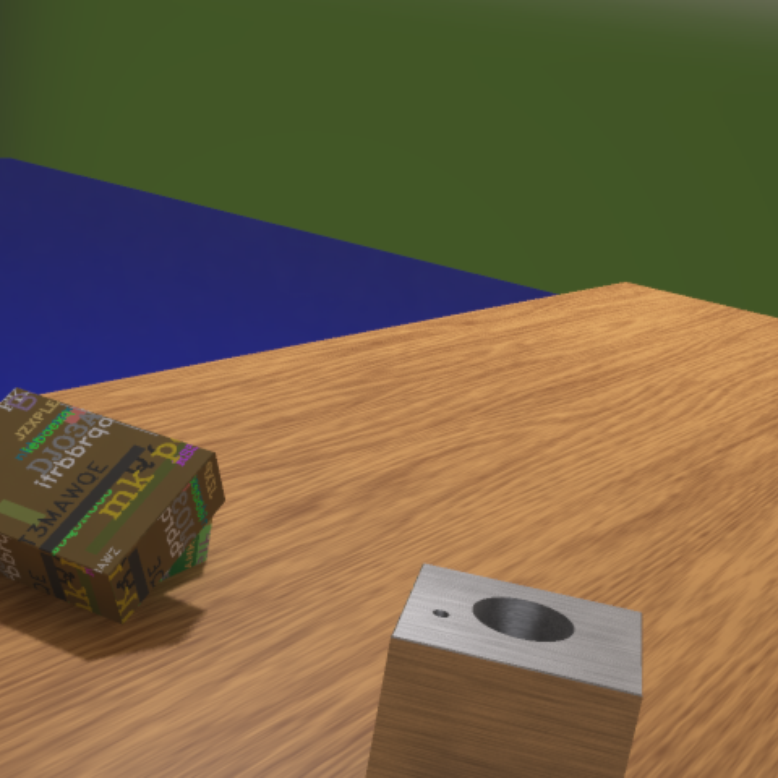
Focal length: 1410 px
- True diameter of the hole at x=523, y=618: 3 centimeters
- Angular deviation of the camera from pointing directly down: 76°
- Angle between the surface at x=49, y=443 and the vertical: 61°
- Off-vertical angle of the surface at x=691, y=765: 90°
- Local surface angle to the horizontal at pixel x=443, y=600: 0°
